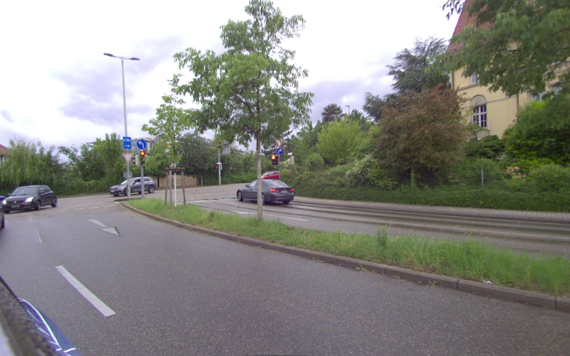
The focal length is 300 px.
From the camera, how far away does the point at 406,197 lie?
50.1 ft

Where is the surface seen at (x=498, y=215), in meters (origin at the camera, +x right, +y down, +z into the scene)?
(8.11, 1.41, 11.00)

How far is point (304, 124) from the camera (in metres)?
8.09

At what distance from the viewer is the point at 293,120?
26.7 ft

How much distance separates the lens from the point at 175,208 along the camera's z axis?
12.1 meters

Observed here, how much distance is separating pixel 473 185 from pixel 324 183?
847 cm

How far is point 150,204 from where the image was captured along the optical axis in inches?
548

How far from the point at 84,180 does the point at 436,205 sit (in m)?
45.8

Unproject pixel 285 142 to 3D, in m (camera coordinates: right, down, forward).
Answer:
(0.15, -1.06, 9.35)

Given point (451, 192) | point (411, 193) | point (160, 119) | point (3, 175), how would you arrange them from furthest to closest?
point (3, 175), point (411, 193), point (451, 192), point (160, 119)

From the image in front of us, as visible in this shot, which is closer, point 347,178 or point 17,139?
point 347,178

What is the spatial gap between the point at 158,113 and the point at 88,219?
16.3ft

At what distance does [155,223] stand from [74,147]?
43.1 meters

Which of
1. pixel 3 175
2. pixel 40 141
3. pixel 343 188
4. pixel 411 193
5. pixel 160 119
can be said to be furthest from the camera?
pixel 40 141

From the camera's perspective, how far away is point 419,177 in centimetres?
1602

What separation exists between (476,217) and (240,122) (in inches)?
380

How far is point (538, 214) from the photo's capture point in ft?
36.0

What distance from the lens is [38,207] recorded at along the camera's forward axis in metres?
17.8

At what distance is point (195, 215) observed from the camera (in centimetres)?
1027

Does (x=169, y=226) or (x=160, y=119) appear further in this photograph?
(x=160, y=119)

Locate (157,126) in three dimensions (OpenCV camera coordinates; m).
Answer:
(-4.76, -1.91, 11.48)

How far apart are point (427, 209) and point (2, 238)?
14.9 m

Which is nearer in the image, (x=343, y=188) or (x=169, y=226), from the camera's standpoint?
(x=169, y=226)
